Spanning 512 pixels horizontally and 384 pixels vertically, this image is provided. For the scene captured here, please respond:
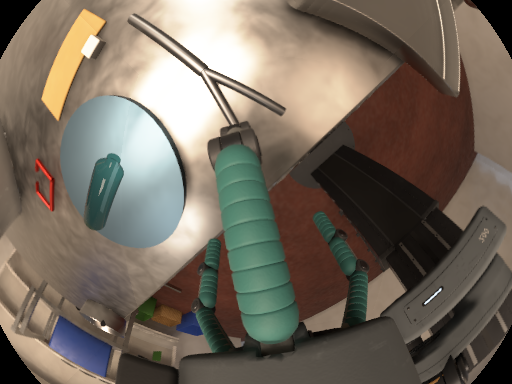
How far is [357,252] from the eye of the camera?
5.770 ft

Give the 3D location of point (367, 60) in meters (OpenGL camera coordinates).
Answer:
(0.157, 0.186, -0.159)

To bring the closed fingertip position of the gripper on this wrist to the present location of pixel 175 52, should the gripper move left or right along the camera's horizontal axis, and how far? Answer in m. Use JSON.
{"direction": "left", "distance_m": 0.091}

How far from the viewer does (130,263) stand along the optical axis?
0.30 m

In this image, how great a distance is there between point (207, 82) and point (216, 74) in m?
0.01

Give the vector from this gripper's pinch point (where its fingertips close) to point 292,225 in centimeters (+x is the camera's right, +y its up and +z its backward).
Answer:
(30.2, -26.7, -123.7)

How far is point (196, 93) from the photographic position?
172 mm

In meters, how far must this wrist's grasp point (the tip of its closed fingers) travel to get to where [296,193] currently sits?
1.13

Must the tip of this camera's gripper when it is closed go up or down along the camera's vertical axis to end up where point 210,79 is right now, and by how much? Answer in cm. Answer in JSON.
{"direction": "up", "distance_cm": 13.4}

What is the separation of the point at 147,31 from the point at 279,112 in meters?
0.19

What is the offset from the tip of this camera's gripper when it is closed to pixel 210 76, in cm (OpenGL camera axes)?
(-5.2, 13.8, 2.1)

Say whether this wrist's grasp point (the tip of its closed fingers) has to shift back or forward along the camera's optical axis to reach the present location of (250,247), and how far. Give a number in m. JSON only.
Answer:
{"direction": "back", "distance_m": 0.135}

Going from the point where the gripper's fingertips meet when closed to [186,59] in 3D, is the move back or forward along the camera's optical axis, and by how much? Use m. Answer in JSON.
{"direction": "back", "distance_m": 0.037}

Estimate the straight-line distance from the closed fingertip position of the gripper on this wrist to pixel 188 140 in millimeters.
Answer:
118

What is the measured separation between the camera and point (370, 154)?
1165 mm

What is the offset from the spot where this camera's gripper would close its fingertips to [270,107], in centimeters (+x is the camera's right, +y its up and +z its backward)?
(1.3, 10.8, -0.5)

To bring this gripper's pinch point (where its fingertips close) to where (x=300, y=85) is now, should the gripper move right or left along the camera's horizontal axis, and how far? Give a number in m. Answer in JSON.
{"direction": "right", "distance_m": 0.051}

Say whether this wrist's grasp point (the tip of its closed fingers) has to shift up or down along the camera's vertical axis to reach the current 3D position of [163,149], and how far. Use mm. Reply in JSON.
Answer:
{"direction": "up", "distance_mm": 64}

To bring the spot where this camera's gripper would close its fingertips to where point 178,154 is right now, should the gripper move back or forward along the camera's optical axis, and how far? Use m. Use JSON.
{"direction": "forward", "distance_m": 0.026}
